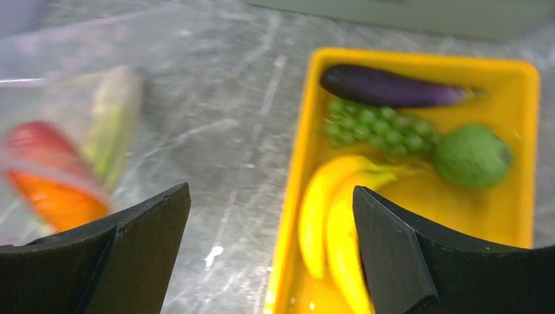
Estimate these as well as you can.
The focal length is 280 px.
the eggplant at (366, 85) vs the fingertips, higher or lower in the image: Higher
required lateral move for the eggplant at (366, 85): Right
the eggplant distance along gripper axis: 0.198 m
